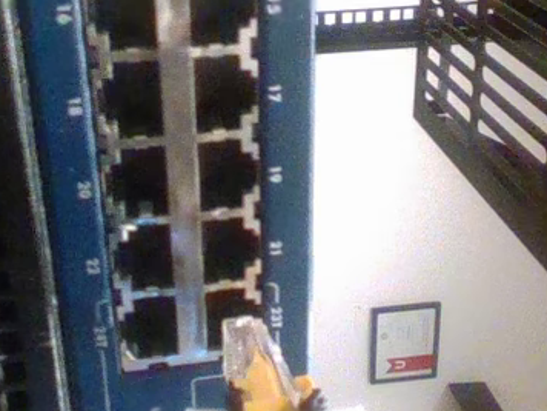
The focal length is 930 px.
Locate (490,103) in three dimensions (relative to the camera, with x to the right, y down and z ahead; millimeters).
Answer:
(110, -51, 475)

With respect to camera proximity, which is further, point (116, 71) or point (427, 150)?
point (427, 150)

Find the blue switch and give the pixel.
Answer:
[278,93]

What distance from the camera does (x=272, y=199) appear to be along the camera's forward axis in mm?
159

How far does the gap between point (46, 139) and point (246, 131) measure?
0.104ft

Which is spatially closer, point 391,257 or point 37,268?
point 37,268

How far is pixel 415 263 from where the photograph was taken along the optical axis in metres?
2.765

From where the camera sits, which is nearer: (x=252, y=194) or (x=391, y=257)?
(x=252, y=194)

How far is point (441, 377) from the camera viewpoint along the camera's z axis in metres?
2.894

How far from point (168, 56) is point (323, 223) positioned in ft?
8.423

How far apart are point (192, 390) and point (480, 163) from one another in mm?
346

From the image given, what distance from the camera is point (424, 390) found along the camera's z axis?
289.3 centimetres

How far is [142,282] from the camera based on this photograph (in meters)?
0.162

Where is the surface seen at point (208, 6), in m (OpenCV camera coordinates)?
(-0.010, -0.030, 0.144)

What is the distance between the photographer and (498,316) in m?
2.844

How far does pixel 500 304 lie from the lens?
2831 millimetres

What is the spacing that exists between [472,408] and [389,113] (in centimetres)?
99.0

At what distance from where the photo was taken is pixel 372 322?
280.2 cm
